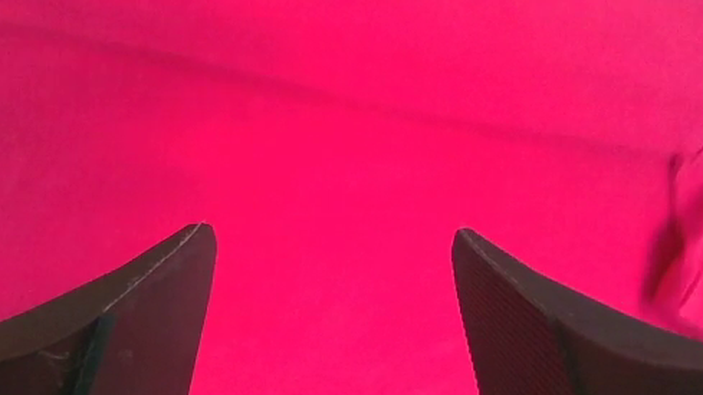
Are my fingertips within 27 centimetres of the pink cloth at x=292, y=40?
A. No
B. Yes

B

